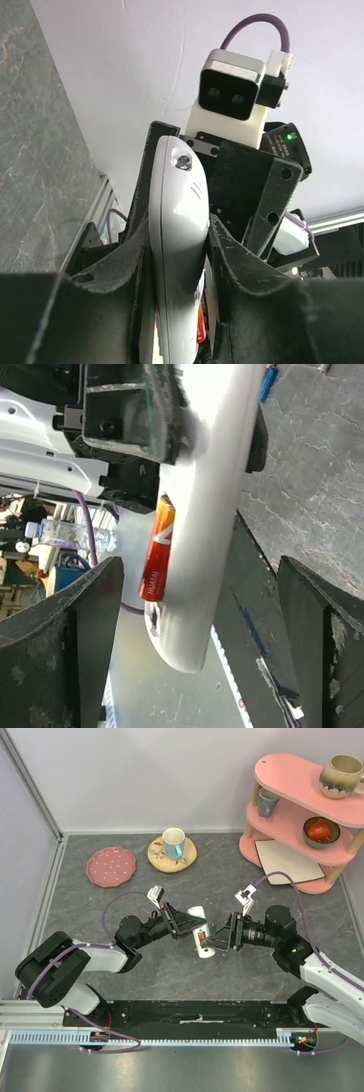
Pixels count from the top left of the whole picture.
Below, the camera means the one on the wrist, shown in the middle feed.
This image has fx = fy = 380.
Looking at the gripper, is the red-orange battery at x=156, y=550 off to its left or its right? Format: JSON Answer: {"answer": "left"}
